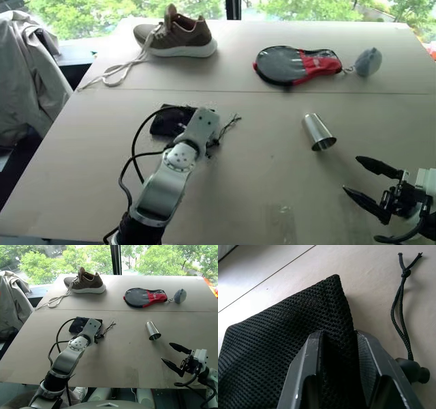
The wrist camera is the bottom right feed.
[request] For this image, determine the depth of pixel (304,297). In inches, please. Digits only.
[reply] 4.3
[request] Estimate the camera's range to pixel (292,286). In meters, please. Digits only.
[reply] 0.167
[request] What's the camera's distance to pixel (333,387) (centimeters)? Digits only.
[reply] 8.0
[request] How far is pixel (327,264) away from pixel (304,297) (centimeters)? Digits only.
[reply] 6.8
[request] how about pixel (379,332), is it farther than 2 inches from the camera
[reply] yes
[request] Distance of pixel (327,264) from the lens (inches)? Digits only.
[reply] 6.1
